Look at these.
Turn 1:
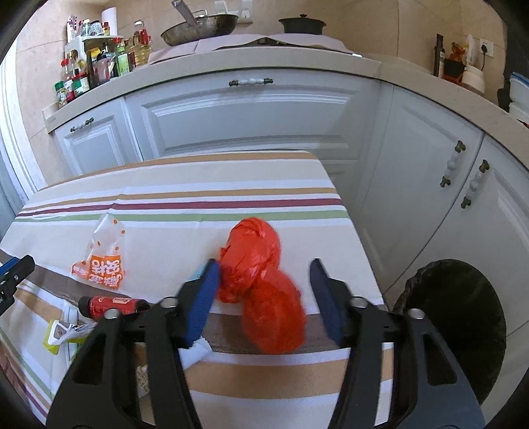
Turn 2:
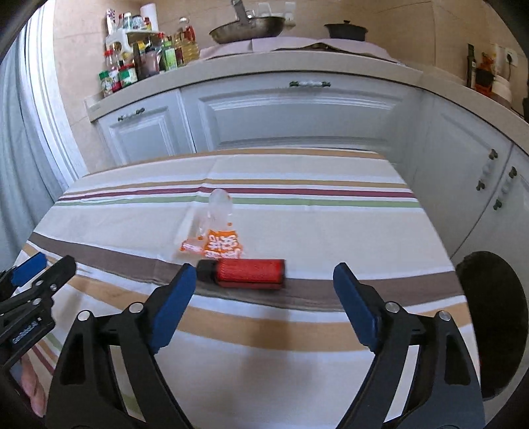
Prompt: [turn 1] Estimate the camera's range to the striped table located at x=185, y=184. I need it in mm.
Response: approx. 251 mm

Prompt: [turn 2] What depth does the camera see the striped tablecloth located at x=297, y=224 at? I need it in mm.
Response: approx. 209 mm

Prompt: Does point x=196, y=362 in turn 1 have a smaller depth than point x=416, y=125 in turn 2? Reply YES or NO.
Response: YES

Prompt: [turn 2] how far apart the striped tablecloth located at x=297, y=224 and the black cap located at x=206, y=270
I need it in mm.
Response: approx. 103 mm

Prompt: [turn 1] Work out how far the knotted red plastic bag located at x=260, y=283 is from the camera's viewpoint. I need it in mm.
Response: approx. 107 mm

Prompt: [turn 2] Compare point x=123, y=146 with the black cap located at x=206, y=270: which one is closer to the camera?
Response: the black cap located at x=206, y=270

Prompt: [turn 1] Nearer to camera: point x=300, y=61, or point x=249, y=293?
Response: point x=249, y=293

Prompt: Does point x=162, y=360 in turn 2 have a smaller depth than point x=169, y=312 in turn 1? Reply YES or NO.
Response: NO

